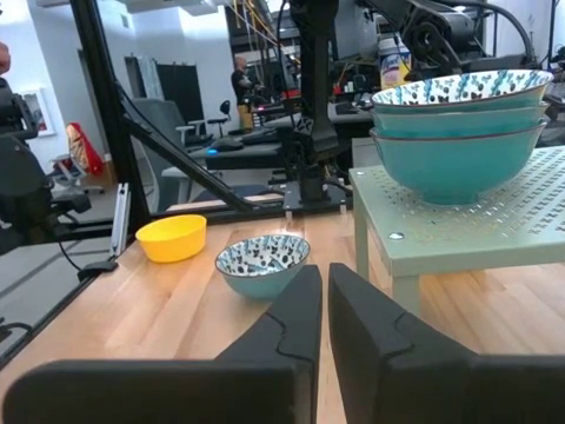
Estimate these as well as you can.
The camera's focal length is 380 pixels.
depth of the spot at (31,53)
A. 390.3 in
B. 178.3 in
B
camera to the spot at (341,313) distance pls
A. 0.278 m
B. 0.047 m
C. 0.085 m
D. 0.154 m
C
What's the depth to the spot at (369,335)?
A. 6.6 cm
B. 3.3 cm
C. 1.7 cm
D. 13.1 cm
A
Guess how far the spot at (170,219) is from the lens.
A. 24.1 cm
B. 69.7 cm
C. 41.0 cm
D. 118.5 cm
B
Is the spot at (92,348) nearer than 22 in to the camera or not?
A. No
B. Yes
B
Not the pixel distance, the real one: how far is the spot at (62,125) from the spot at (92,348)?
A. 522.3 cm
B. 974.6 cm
A
